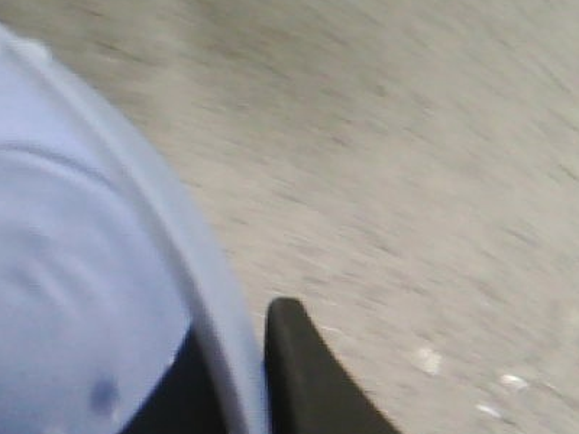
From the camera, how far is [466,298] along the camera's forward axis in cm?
25.3

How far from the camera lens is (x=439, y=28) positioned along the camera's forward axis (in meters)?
0.257

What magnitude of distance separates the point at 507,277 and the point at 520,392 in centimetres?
3.9

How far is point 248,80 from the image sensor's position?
10.51 inches

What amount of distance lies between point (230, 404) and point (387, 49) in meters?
0.194

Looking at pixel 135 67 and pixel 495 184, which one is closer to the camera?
pixel 495 184

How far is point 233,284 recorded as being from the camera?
0.827 feet

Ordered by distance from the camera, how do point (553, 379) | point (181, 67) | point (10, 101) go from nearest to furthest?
point (10, 101) < point (553, 379) < point (181, 67)

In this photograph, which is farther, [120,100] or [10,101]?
[120,100]

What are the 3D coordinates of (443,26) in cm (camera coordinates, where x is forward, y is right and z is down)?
(25.7, 5.6, -6.9)

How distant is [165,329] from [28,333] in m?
0.033

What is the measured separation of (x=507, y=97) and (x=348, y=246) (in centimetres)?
7.7

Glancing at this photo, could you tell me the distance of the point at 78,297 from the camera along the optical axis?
157mm

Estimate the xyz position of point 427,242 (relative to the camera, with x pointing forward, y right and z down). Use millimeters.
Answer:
(254, 49, 9)

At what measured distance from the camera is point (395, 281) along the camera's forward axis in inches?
10.00

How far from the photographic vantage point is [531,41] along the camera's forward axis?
0.253 m

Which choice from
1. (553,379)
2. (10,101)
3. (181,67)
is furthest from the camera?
(181,67)

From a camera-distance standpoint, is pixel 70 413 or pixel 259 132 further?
pixel 259 132

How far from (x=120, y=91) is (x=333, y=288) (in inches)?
4.45

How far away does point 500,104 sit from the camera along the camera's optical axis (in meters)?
0.253

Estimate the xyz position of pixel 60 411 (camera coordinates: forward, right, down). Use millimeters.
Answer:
(158, -50, 43)

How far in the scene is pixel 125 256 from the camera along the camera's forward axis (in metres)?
0.156

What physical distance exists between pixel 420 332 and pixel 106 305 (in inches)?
5.17
